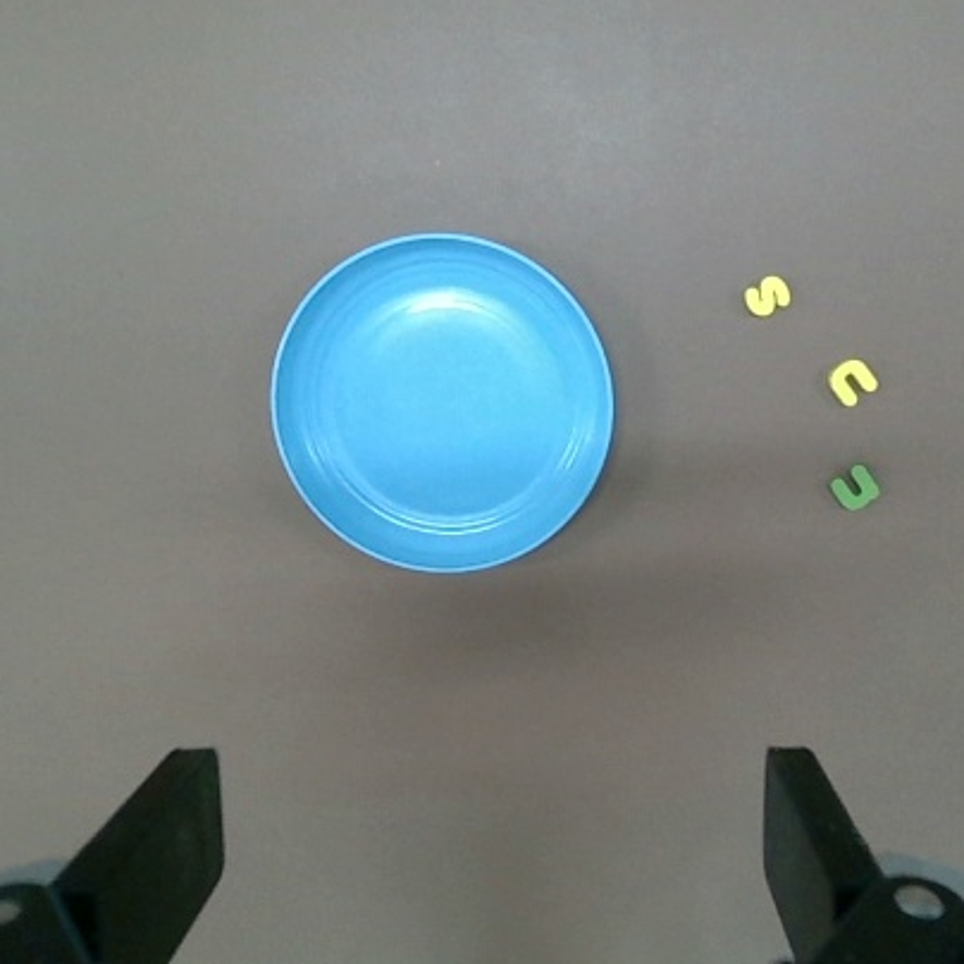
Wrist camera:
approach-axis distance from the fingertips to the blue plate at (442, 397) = 0.393 meters
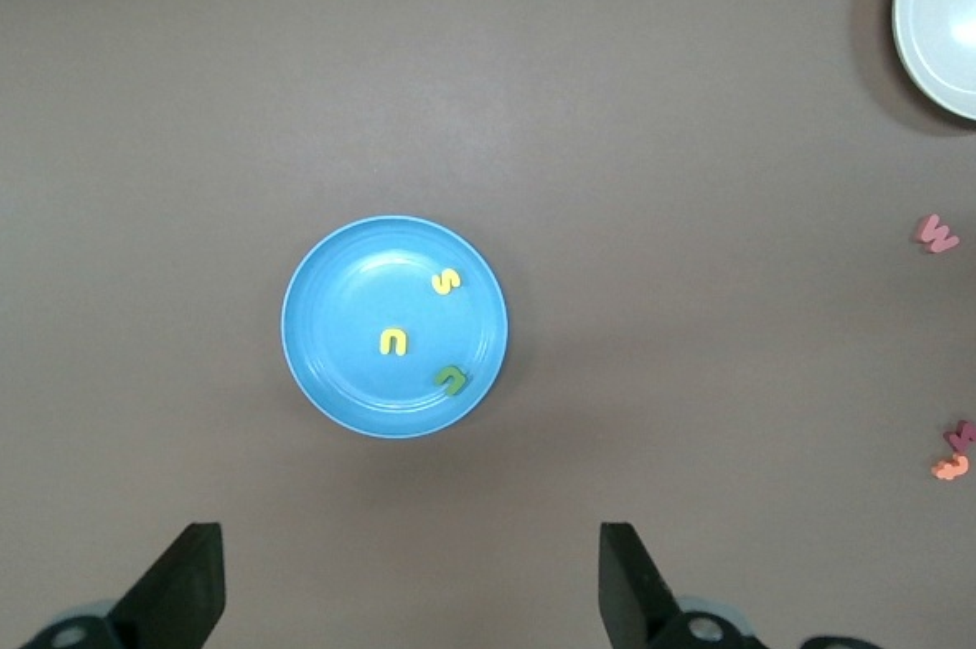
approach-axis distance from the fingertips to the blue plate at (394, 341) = 0.414 meters
